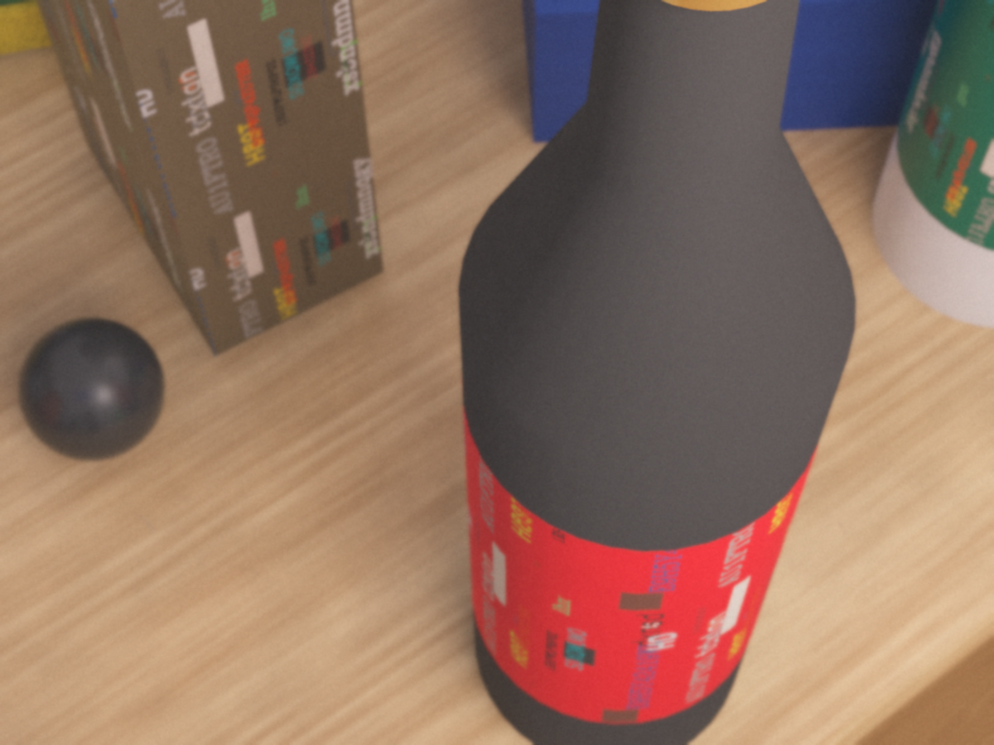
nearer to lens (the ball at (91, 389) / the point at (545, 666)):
The point at (545, 666)
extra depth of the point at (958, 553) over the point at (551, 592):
12.9cm
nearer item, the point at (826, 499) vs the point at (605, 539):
The point at (605, 539)
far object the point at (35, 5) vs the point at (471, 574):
The point at (35, 5)
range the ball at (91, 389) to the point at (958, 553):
25.4cm
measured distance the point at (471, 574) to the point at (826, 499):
13.0cm
